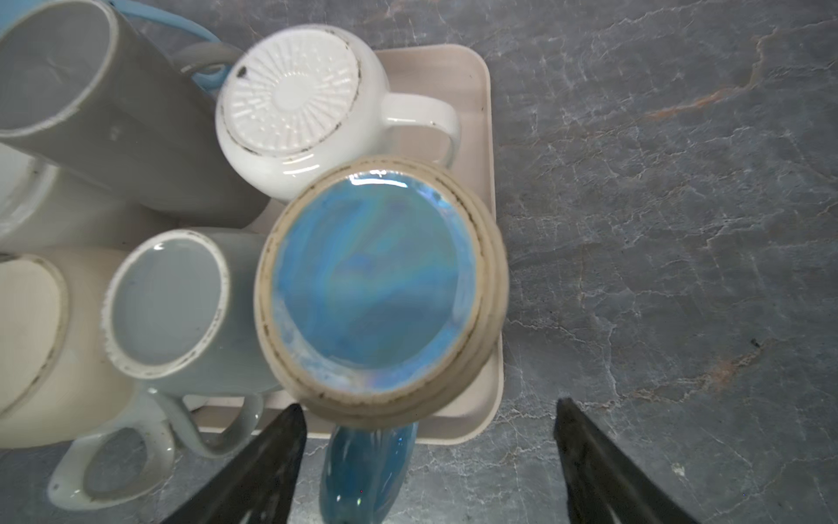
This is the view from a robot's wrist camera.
Current distance from fingertips to the cream plastic tray located at (476,91) (centimeters)? Reply in plain English. Around 22.4 centimetres, I'd say.
how about the slim grey mug located at (167,299), up or down from the gripper's centerline in the gripper cam? Reply in plain English. It has to go up to point at the slim grey mug located at (167,299).
the depth at the slim grey mug located at (167,299) (centimeters)? Reply in plain English. Maybe 11.1 centimetres.
how much to nudge the hand left or right for the slim grey mug located at (167,299)
Measure in centimeters. Reply in plain English. My estimate is 9.7 centimetres left.
